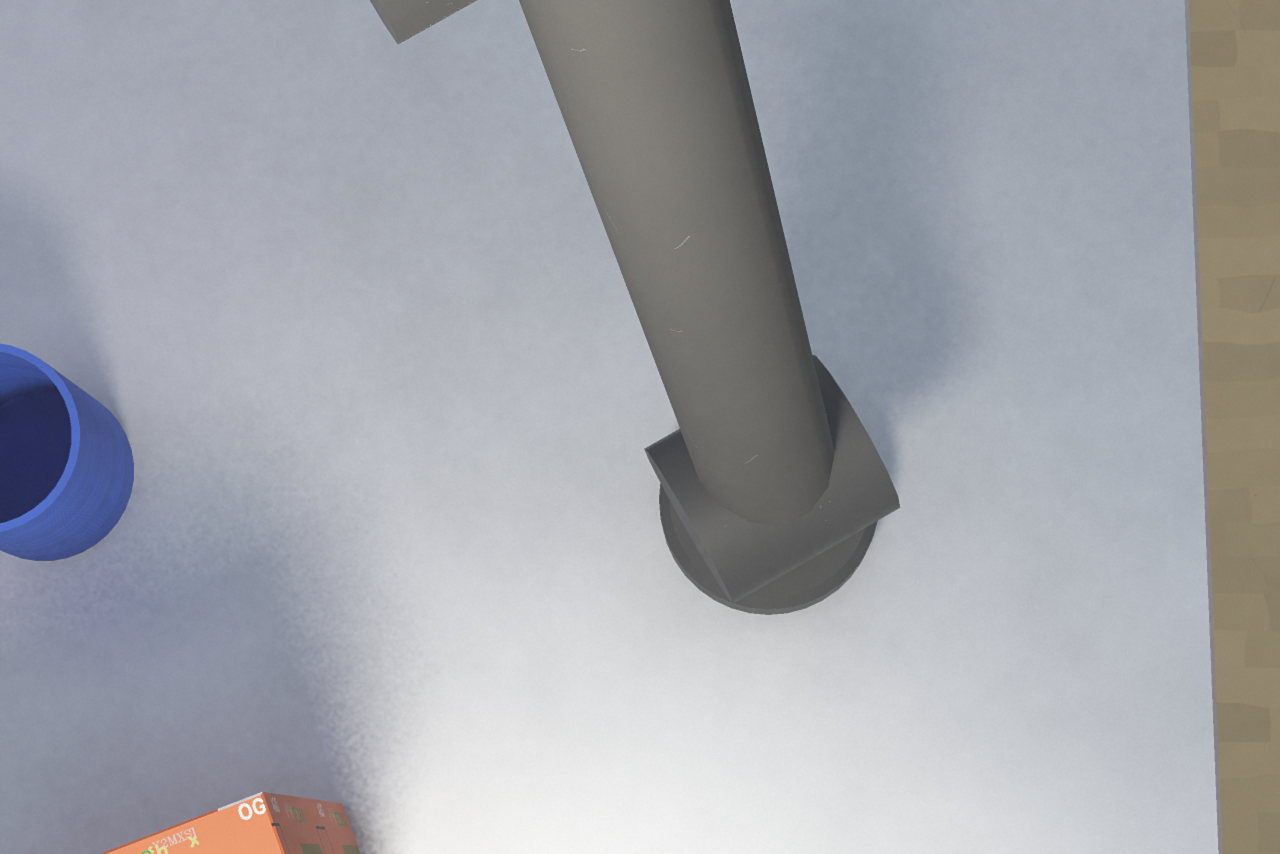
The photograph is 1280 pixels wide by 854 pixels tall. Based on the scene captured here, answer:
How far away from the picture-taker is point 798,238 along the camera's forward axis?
1.236 metres

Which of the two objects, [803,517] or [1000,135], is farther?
[1000,135]

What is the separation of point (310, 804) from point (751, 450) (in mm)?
220

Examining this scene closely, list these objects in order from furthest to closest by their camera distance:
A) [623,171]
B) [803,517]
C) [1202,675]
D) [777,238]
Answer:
[1202,675]
[803,517]
[777,238]
[623,171]

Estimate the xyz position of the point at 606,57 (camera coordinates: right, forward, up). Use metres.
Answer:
(-0.008, 0.734, 0.087)

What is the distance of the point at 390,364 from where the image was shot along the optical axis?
1.234m

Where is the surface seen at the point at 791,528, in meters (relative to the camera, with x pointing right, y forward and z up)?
(0.053, 1.099, -0.036)

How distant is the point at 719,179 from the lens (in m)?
0.815

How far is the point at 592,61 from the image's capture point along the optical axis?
0.736 metres

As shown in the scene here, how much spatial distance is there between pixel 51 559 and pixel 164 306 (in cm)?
11.0

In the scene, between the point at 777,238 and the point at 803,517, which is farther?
the point at 803,517

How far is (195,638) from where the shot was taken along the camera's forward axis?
1.221 m

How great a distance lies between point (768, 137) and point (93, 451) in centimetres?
29.7

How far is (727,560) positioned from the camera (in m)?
1.096

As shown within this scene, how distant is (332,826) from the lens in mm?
1150

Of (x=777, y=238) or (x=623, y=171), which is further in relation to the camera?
(x=777, y=238)

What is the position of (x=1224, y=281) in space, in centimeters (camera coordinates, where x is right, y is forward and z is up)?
(40.3, 214.8, 10.0)

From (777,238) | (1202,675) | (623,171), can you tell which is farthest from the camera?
(1202,675)

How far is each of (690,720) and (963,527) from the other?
13.1cm

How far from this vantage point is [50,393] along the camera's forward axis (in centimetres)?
123.2

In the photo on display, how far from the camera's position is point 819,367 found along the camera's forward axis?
1.110 m

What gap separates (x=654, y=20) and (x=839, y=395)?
0.393 metres

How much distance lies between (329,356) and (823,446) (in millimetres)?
254
